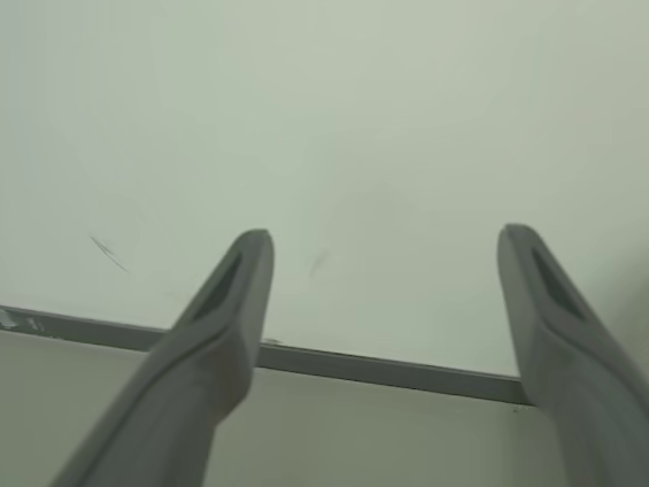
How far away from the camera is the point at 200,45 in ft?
1.533

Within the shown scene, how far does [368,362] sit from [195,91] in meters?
0.371

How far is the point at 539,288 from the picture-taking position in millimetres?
91

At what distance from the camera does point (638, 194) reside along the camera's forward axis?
456 millimetres

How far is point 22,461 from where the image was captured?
0.660 meters

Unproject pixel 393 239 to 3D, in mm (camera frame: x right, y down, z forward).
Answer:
(68, -5, 555)

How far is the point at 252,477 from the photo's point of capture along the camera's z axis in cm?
63.0

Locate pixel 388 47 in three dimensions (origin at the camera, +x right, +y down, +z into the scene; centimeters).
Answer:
(4.9, -14.9, 42.8)

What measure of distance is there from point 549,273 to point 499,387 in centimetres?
61.4

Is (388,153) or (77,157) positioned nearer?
(388,153)

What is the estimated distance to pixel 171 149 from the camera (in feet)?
1.799

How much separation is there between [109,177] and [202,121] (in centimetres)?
13.8

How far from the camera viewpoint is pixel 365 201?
53.1cm

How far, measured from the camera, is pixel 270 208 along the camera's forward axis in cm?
56.6

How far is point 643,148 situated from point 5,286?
0.750 meters

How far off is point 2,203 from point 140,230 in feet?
0.548

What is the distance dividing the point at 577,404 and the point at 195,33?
45.2cm

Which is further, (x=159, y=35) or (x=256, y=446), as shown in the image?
(x=256, y=446)

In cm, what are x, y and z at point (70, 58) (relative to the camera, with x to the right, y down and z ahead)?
(-22.1, -16.3, 50.8)

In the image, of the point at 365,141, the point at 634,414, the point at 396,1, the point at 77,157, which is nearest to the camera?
the point at 634,414

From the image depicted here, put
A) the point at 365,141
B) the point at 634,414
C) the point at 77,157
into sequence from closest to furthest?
the point at 634,414 < the point at 365,141 < the point at 77,157

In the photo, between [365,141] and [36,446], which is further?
[36,446]

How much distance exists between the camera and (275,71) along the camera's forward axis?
0.466 meters
